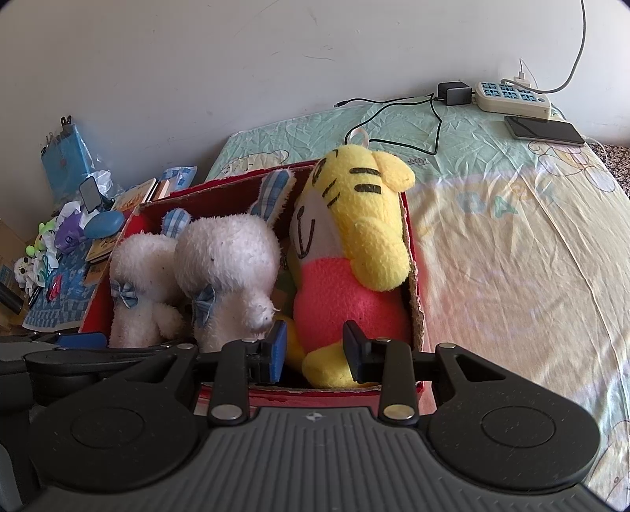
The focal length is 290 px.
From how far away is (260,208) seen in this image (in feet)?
0.749

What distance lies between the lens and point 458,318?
0.270 meters

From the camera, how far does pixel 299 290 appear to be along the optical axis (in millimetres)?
206

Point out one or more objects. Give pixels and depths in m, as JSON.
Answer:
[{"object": "power strip", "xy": [512, 96], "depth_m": 0.441}, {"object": "yellow tiger toy", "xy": [349, 253], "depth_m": 0.178}, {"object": "red box", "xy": [414, 284], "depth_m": 0.163}]

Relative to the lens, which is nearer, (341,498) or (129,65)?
(341,498)

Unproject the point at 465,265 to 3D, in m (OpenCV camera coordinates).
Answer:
(0.170, 0.011, 0.304)

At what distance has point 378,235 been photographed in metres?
0.163

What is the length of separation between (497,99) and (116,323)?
27.72 inches

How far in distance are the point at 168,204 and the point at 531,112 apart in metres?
0.667

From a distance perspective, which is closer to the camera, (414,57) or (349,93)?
(414,57)

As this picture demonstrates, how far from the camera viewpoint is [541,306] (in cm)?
24.4

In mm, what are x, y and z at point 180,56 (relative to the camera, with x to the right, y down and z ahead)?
(-307, -448, 500)

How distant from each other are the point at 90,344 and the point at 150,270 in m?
0.089

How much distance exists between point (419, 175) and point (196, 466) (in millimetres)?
441

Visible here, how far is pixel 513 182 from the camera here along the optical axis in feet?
1.160

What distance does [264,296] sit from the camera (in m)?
0.176

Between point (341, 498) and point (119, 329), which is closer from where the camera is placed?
point (341, 498)

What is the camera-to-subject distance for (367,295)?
173mm
